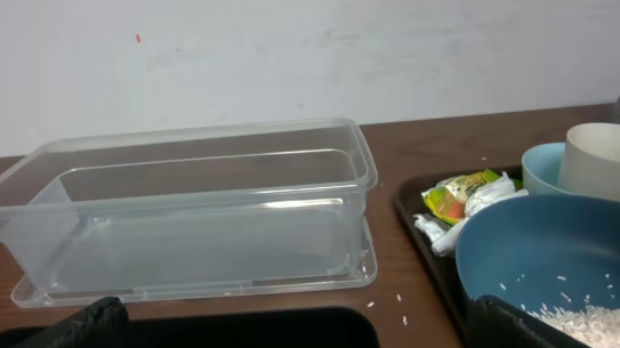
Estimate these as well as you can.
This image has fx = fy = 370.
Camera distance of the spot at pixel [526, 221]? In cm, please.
Maybe 33.0 centimeters.
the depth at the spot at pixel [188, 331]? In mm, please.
Around 252 millimeters.
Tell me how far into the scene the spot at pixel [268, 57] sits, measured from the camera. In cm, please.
The camera is 55.9 centimeters from the spot at pixel [268, 57].
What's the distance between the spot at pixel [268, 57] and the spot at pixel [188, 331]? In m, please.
~0.420 meters
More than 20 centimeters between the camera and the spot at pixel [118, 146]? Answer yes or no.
Yes
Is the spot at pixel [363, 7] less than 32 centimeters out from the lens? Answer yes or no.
No
